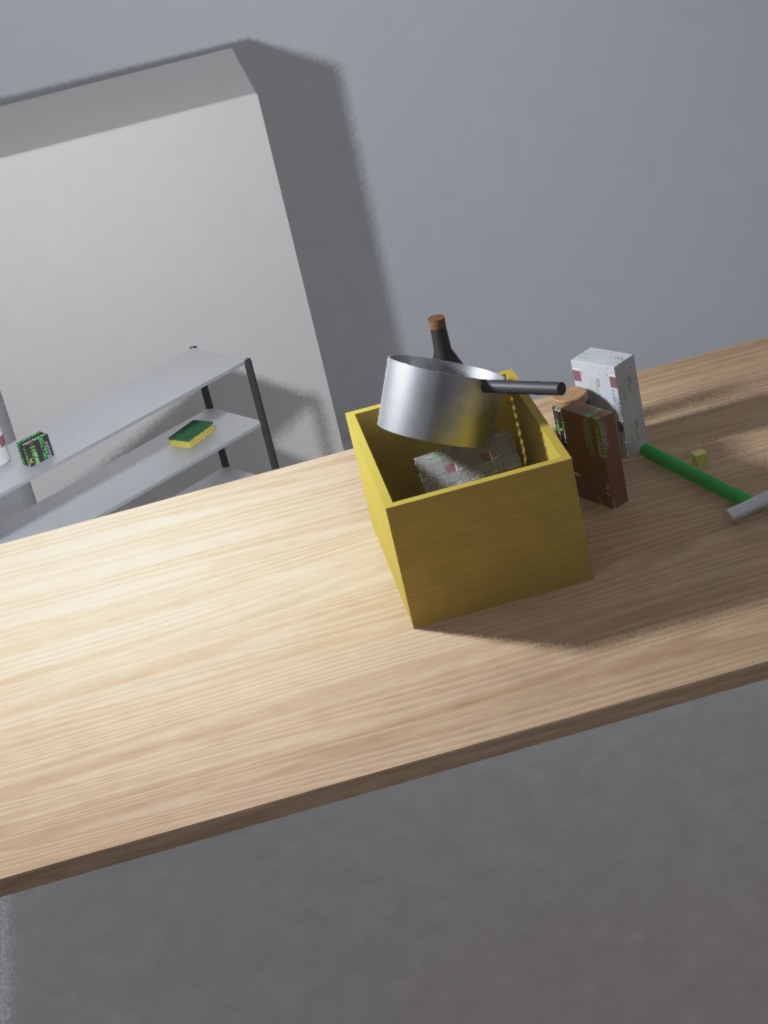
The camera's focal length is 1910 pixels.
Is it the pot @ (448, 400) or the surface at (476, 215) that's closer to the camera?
The pot @ (448, 400) is closer to the camera.
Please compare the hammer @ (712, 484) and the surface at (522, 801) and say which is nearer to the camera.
The hammer @ (712, 484), it seems.
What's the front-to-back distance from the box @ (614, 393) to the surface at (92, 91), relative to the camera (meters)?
Around 1.76 m, I think.
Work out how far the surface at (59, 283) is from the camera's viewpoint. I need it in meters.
Around 4.84 m.
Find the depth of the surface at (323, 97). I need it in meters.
The camera is 5.56 m from the surface at (323, 97).
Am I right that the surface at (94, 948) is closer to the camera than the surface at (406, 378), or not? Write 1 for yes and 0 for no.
0
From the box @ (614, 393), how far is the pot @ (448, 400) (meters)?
~0.40 m
